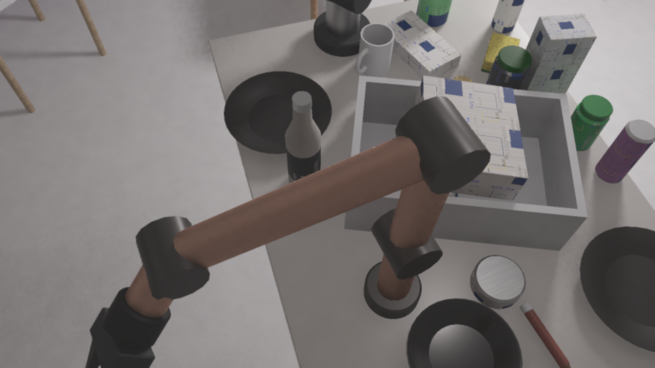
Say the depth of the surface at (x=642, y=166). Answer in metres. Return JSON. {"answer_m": 2.077}
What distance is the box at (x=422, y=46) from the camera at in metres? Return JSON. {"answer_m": 1.194}
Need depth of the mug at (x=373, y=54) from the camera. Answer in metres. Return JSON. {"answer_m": 1.137}
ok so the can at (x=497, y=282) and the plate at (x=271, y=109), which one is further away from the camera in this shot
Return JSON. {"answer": "plate"}
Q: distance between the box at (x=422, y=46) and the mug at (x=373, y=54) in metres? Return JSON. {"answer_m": 0.128}
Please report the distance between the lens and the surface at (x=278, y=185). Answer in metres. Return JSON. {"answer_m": 1.038}
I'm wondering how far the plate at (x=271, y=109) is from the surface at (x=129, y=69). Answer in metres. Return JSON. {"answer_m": 1.411}
